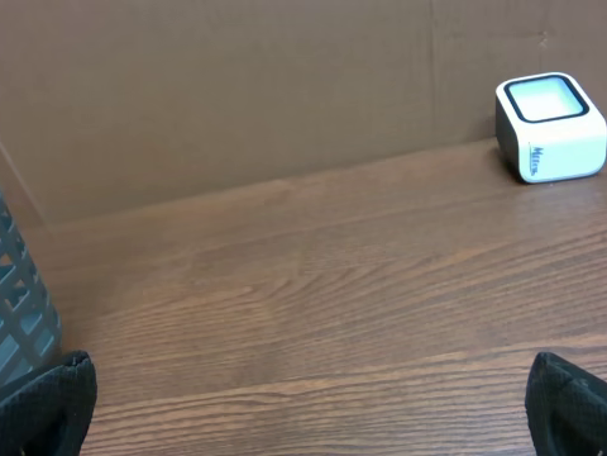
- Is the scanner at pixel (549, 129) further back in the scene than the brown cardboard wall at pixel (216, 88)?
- No
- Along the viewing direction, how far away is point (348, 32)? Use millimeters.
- About 544 millimeters
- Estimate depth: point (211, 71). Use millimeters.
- About 575 millimeters
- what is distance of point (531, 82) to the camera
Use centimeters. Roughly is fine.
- About 49 centimeters
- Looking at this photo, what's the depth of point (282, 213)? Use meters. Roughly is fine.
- About 0.53 meters
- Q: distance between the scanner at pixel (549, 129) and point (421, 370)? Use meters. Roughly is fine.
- About 0.32 meters
